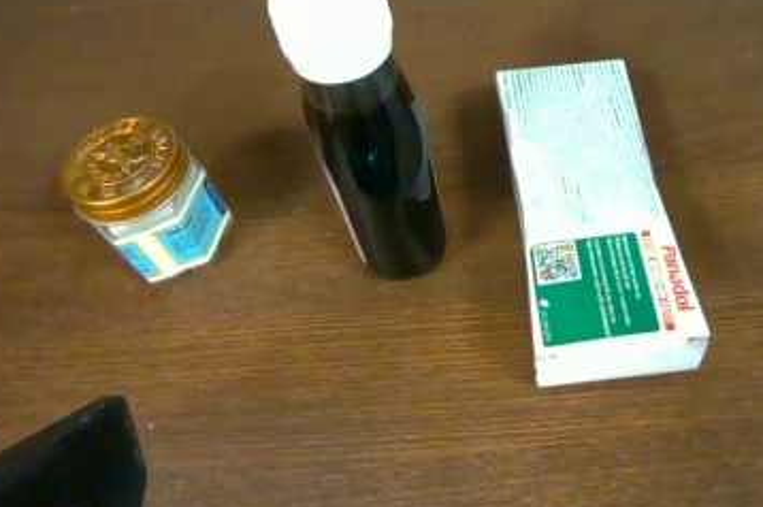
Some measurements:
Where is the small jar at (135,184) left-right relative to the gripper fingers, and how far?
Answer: left: 11.2cm
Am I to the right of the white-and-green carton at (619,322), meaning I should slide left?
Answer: no
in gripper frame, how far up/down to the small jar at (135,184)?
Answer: down: 2.6cm
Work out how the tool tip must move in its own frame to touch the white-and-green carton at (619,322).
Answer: right: 4.0cm, then down: 5.2cm, then forward: 9.3cm
